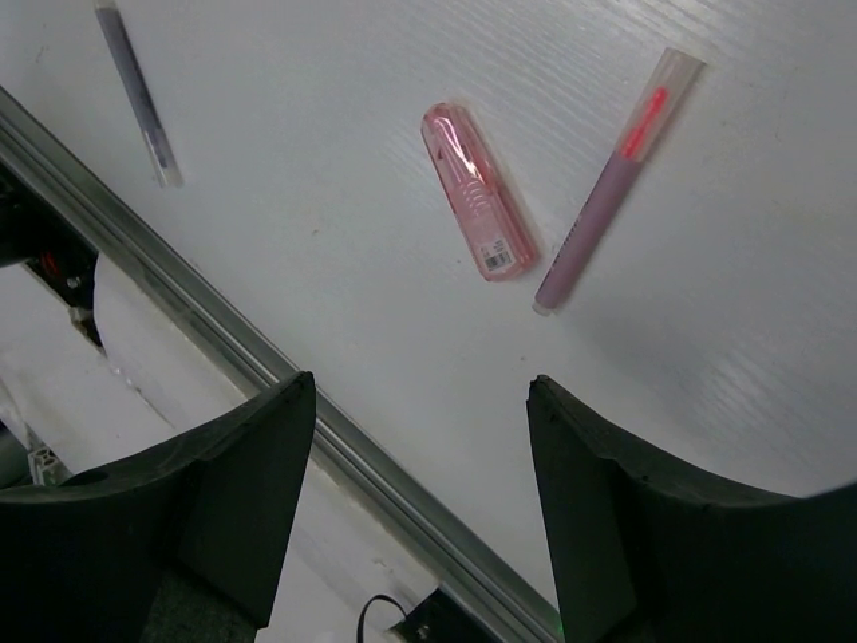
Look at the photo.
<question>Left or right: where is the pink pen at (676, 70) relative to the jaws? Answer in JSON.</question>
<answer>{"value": "right"}</answer>
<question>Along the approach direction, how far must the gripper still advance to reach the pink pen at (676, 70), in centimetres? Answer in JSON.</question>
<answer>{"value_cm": 10.7}</answer>
